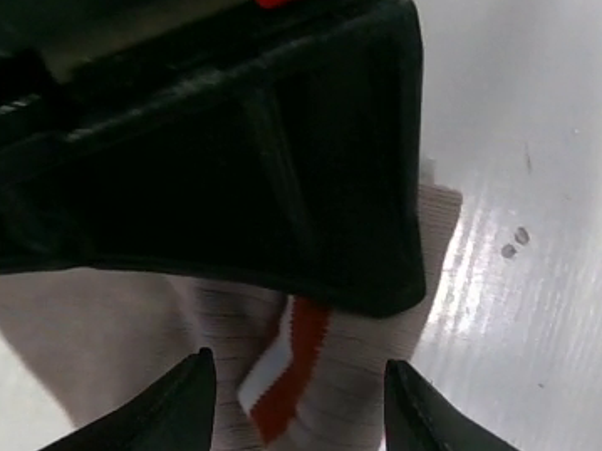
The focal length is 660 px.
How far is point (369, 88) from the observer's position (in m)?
0.111

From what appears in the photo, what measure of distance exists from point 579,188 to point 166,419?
0.127m

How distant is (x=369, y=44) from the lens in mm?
99

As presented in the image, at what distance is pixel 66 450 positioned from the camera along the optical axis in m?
0.089

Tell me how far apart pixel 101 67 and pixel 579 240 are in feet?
0.449

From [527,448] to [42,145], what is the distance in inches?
6.17

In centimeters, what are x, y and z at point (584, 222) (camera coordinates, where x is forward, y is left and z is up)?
(17.6, -7.7, 0.1)

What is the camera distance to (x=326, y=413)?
0.509 ft

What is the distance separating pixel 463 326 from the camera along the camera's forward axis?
0.179 meters

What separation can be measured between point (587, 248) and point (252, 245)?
0.101 metres

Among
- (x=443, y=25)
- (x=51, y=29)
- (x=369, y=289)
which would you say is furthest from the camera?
(x=443, y=25)

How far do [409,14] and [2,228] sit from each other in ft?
0.223

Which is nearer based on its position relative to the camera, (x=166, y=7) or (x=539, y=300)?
(x=166, y=7)

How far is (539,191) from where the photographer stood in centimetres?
17.5

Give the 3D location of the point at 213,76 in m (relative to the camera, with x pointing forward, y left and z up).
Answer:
(0.091, 0.012, 0.020)

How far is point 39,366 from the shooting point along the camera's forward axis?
0.180 m

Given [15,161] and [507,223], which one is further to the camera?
[507,223]

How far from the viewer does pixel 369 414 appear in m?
0.158

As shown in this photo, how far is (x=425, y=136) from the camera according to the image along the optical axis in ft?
0.570

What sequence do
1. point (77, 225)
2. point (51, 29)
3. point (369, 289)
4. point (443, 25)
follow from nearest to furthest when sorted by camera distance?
1. point (51, 29)
2. point (77, 225)
3. point (369, 289)
4. point (443, 25)

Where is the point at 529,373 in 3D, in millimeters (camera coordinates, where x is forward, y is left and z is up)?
(180, -65, -42)

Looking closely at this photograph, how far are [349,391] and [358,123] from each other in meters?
0.070

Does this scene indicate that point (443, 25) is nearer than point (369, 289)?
No
